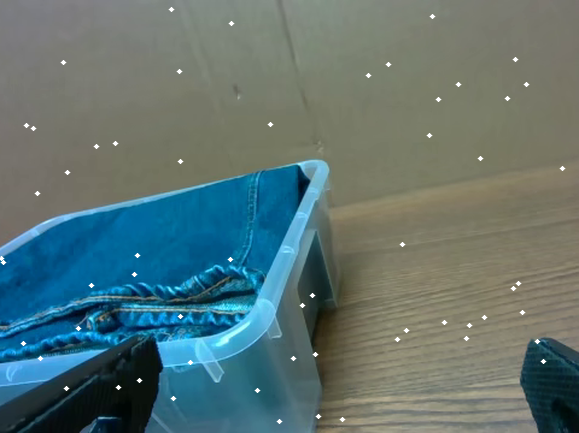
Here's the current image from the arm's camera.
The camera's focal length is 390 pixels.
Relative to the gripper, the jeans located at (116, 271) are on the left.
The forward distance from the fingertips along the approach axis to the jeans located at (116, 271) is 21.7 cm.
